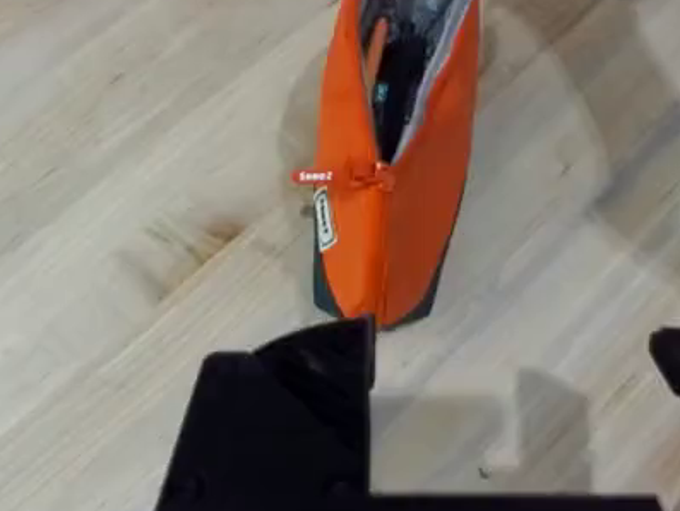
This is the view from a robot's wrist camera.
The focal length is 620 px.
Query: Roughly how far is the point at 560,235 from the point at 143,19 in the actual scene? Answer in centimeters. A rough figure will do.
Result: Just about 34 cm.
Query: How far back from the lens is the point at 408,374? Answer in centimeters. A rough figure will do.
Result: The point at 408,374 sits about 40 cm away.
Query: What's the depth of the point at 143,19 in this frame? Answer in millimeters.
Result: That's 471 mm.
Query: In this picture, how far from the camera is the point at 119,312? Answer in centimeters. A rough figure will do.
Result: Roughly 41 cm from the viewpoint.
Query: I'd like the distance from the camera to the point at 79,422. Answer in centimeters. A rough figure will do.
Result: Its depth is about 39 cm.
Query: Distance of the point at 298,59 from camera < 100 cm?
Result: Yes.
